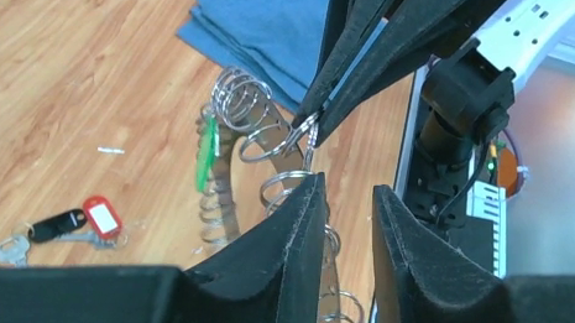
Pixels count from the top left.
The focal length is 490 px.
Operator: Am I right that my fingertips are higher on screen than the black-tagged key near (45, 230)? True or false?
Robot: True.
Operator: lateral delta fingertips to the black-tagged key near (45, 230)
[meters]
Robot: My estimate is 0.270 m to the left.
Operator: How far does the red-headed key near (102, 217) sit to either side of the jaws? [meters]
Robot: Maybe 0.230 m to the left.
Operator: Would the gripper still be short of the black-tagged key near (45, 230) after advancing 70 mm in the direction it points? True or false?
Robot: True
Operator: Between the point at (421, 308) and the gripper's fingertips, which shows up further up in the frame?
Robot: The gripper's fingertips are further up in the frame.
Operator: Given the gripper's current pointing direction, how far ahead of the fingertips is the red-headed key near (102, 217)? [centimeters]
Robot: Something like 13.6 cm.
